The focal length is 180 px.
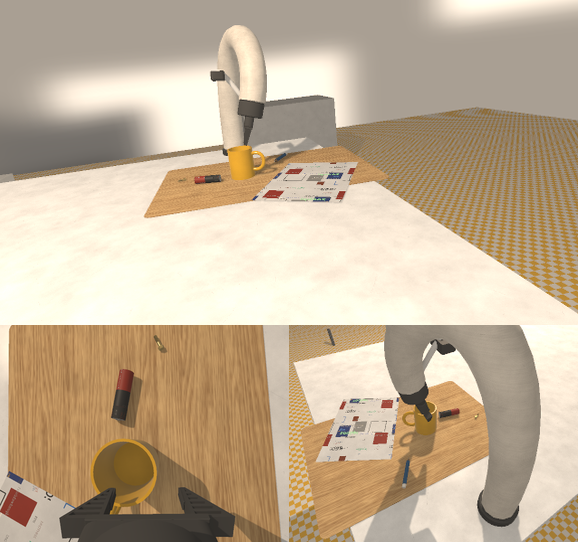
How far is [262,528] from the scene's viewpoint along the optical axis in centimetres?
24.5

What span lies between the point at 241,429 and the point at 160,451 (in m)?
0.117

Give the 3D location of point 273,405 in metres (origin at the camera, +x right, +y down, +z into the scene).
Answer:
(0.180, -0.039, 0.252)

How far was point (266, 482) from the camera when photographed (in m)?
0.247

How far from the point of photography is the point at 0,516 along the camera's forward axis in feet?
0.940

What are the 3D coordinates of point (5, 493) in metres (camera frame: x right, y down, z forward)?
(-0.215, 0.092, 0.287)

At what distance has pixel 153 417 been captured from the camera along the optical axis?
26.8 cm

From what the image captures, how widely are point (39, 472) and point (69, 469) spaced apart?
0.049 m

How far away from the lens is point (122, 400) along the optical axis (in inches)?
9.97

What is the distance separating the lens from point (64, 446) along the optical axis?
0.281 metres

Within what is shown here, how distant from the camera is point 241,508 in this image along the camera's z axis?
249 mm

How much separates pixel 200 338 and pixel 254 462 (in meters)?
0.193

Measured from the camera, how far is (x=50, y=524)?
0.910 ft

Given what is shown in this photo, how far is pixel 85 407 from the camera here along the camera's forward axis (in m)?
0.280

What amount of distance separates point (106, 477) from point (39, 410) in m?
0.161

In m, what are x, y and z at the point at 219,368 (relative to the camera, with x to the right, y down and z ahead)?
(0.108, -0.094, 0.260)

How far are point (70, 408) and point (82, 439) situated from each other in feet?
0.173
